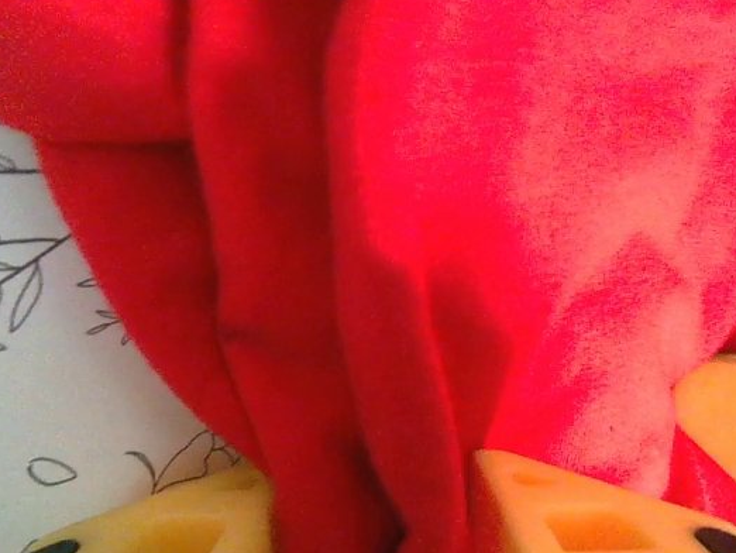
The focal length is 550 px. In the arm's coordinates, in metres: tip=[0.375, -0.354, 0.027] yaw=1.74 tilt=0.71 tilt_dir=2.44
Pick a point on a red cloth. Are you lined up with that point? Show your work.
Red cloth: at (416, 202)
Spot straight below the gripper: (386, 475)
Error right in the image ≈ -0.002 m
Error up in the image ≈ 0.045 m
Image right, in the arm's axes = (cos(yaw), sin(yaw)) = (cos(1.74), sin(1.74)) = (-0.168, 0.986)
Image up, in the arm's axes = (-sin(yaw), cos(yaw)) = (-0.986, -0.168)
Move = error right · image right + error up · image up = -0.002 · (-0.168, 0.986) + 0.045 · (-0.986, -0.168) = (-0.044, -0.010) m
Target = tip + move = (0.375, -0.354) + (-0.044, -0.010) = (0.331, -0.364) m
Distance to move = √((-0.044)² + (-0.010)²) = 0.045 m
Lined up (within 0.02 m)? 0.045 ≥ 0.02, so no
